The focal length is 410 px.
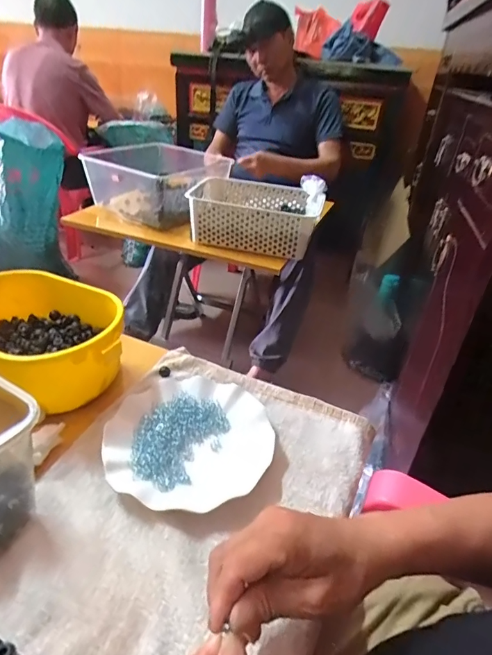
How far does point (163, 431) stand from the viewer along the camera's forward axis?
469 millimetres

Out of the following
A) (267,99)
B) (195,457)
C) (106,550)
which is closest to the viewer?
(106,550)

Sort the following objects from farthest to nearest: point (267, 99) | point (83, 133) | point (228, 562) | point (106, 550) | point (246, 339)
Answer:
point (83, 133) → point (267, 99) → point (246, 339) → point (106, 550) → point (228, 562)

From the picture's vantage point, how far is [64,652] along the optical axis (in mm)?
310

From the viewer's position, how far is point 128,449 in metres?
0.453

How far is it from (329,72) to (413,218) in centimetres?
76.6

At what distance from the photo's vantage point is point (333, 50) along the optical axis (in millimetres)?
1652

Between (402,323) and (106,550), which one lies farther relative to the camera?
(402,323)

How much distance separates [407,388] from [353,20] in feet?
4.719

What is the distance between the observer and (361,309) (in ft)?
4.738

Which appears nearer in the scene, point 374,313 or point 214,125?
point 374,313

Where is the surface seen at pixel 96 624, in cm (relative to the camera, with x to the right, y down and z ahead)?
(-11.8, 23.4, 32.6)

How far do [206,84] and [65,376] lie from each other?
1.620 meters

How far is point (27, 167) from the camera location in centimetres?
142.1

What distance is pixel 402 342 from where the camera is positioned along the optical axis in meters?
1.403

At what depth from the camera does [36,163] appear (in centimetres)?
143.2

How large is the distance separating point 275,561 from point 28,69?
208.0 cm

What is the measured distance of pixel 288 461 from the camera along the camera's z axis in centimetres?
46.9

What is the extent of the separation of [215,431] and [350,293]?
104.4 cm

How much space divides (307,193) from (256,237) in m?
0.216

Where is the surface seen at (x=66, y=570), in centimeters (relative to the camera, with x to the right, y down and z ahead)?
(-15.6, 21.0, 35.9)

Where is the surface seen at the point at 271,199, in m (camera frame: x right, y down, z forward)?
(0.066, -0.333, 1.077)
